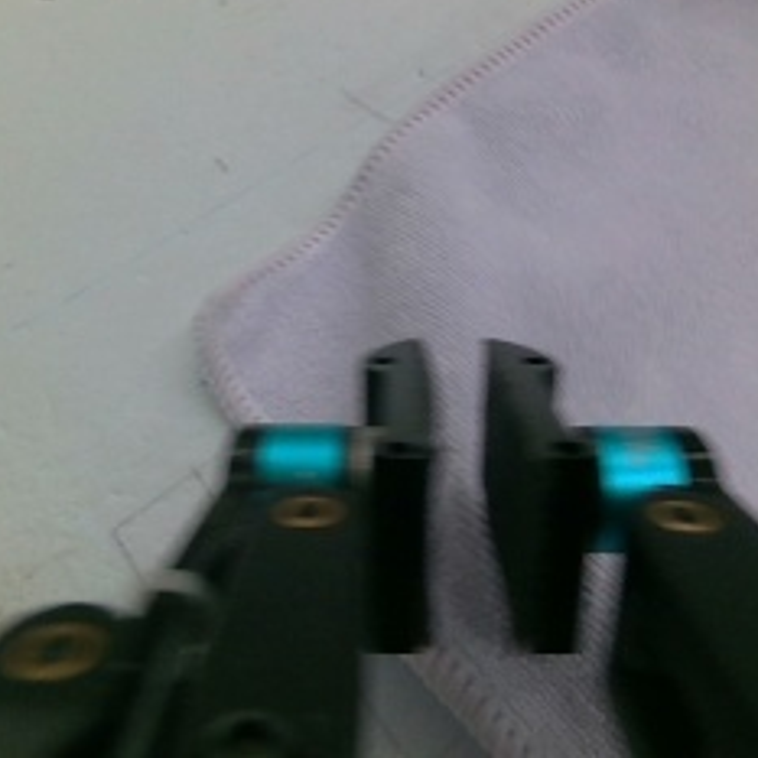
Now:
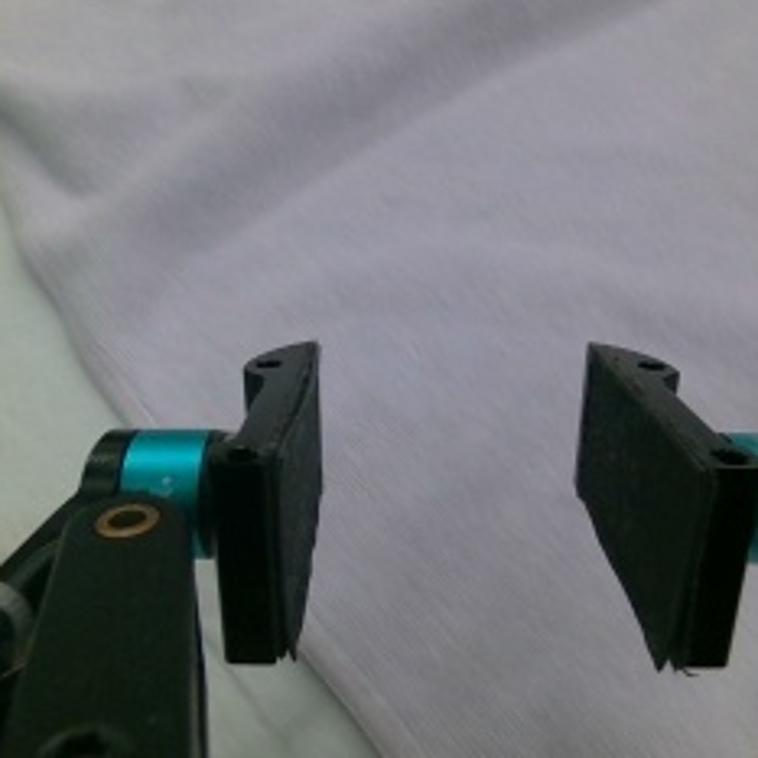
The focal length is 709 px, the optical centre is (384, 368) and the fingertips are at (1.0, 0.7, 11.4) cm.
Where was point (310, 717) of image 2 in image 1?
out of view
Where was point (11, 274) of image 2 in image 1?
[12, 257]
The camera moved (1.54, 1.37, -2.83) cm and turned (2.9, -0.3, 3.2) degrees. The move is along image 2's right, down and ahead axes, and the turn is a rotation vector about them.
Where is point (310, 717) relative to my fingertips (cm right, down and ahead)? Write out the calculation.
In image 1: out of view, so can't triangulate
Depth by eye ≈ 14.0 cm
Right of the camera = (x − centre x) × depth ÷ focal length = (310 − 384) × 14.0 ÷ 709 = -1.5 cm
Down from the camera = (y − centre y) × depth ÷ focal length = (717 − 368) × 14.0 ÷ 709 = 6.9 cm
From the fingertips = (right, down, depth) − fingertips = (-1.5, 6.9, 14.0) − (1.0, 0.7, 11.4) = (-2.5, 6.2, 2.6) cm
Would the fingertips close on that exact spot? no
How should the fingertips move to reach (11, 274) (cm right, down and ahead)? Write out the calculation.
In image 1: (12, 257)
Lens distortion: small
Corrected for the turn = (12, 257) rotated by (-2.9, 0.3, -3.2) degrees = (14, 314)
Shift in y = 314 − 274 = 40 px
Pixels from centre = 314 − 368 = -54 px
Depth = (focal length × move down − pixels from centre × move ahead) ÷ shift = (709 × 1.37 − (-54) × (-2.83)) ÷ 40 = (971.33 − 152.82) ÷ 40 = 818.51 ÷ 40 = 20.5 cm
Right of the camera = (x − centre x) × depth ÷ focal length = (11 − 384) × 20.5 ÷ 709 = -10.8 cm
Down from the camera = (y − centre y) × depth ÷ focal length = (274 − 368) × 20.5 ÷ 709 = -2.7 cm
From the fingertips = (right, down, depth) − fingertips = (-10.8, -2.7, 20.5) − (1.0, 0.7, 11.4) = (-11.8, -3.4, 9.1) cm
Would the fingertips close on that exact spot? no
